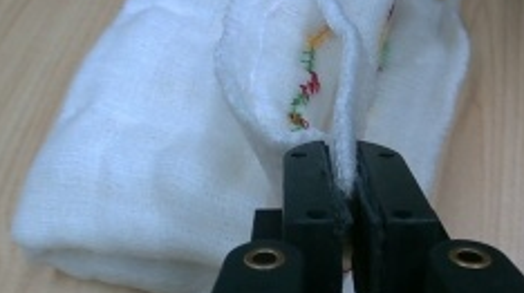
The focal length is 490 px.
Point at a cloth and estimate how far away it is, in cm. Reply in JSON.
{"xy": [151, 200], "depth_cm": 13.8}
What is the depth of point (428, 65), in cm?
18.7
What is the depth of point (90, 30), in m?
0.221
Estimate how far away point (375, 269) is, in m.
0.082
